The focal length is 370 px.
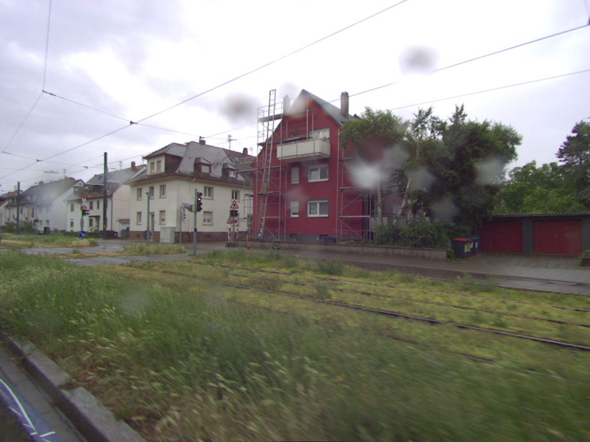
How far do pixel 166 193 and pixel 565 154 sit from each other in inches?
1933

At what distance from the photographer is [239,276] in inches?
504

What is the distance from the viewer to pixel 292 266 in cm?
1422

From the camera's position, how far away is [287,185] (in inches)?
1191

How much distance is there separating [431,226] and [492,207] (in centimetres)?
396

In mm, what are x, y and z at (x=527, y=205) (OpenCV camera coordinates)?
(26739, -1766, 41213)

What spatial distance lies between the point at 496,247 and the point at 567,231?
393 cm

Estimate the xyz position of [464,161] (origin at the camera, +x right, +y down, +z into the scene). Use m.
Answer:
(9.65, -3.27, 20.54)

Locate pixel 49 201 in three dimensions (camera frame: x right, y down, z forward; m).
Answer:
(-51.13, -3.93, 78.97)

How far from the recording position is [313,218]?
1135 inches

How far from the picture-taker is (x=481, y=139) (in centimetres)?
2056

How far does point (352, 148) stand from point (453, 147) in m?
6.21

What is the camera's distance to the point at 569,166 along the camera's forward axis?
153 feet

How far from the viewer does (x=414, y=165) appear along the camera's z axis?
20161 mm

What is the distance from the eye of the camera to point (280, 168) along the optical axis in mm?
29530

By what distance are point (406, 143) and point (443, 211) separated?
436cm

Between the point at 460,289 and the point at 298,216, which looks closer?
the point at 460,289

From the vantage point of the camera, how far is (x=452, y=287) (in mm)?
9519

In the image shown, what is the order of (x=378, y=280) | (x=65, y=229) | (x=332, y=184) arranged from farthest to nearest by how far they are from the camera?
1. (x=65, y=229)
2. (x=332, y=184)
3. (x=378, y=280)

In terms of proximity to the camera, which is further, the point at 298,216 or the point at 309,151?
the point at 298,216

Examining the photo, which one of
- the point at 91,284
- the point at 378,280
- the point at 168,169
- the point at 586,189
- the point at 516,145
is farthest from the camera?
the point at 586,189

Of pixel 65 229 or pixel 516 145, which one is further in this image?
pixel 65 229

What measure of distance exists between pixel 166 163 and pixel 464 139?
3068 cm
